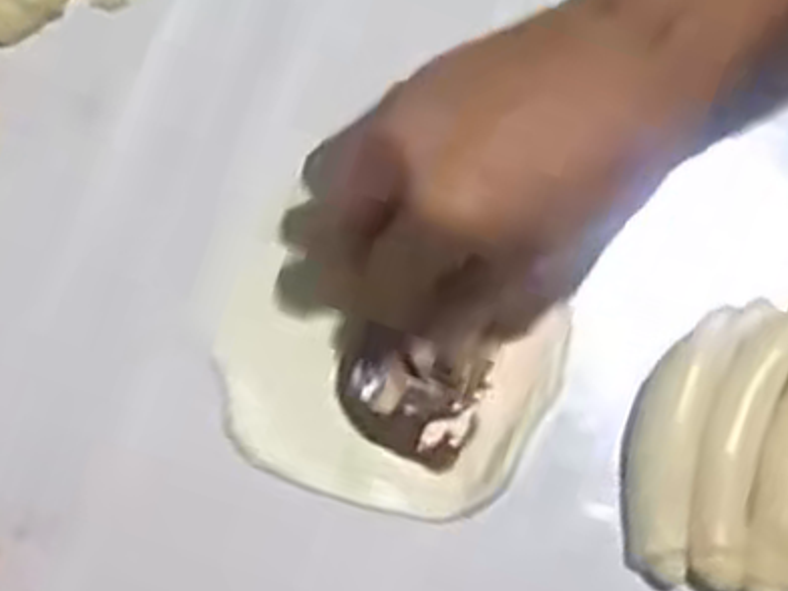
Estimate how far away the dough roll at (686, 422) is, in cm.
50.2
